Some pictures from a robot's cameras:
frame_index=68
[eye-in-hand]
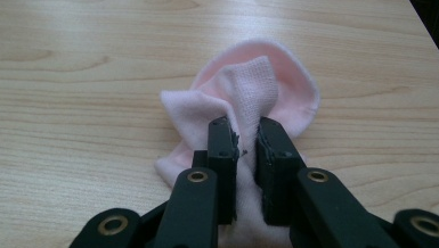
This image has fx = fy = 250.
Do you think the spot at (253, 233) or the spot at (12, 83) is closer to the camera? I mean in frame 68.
the spot at (253, 233)

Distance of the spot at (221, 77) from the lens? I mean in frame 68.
It's roughly 97mm from the lens.

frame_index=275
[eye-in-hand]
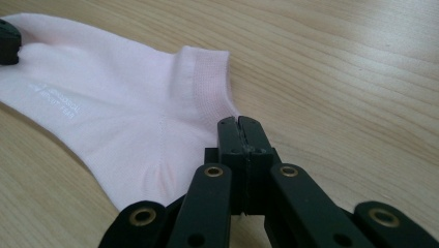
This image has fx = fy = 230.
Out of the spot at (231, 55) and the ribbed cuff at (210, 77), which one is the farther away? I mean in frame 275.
The spot at (231, 55) is further away.

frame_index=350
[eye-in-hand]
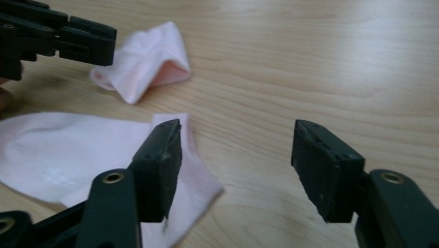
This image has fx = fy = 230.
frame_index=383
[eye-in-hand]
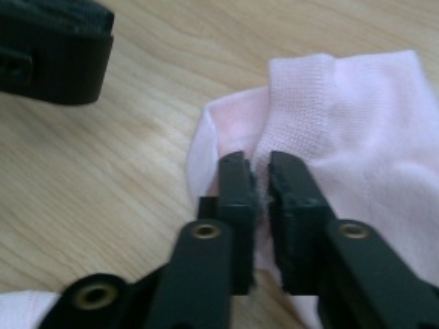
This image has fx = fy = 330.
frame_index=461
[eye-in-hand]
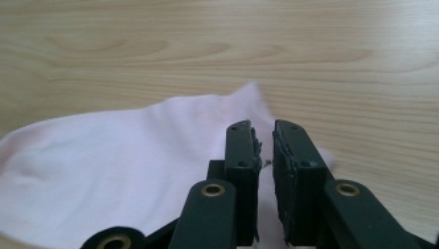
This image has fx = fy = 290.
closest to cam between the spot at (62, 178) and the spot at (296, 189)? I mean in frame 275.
It's the spot at (296, 189).

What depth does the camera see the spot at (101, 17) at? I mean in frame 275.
The spot at (101, 17) sits about 179mm away.

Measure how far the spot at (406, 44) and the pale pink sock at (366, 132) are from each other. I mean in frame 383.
Around 81mm.

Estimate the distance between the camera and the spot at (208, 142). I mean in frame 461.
Close to 143mm.

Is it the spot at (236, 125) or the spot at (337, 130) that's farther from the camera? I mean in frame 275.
Looks like the spot at (337, 130).

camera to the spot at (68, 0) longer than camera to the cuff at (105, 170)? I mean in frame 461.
yep

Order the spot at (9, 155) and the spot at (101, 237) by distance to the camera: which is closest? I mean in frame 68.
Pretty sure it's the spot at (101, 237).

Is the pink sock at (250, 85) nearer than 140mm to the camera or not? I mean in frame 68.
yep

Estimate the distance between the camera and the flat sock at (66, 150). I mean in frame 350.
About 173mm.

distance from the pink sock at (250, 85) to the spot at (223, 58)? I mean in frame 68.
Roughly 20mm.

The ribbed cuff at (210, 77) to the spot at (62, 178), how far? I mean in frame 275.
91mm

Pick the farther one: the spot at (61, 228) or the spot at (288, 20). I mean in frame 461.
The spot at (288, 20) sits farther back.

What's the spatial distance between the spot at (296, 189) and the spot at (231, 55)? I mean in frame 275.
It comes to 109mm.

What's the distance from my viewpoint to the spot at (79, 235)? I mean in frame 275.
Roughly 99mm from the viewpoint.

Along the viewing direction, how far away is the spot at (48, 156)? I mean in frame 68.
Its depth is about 112mm.

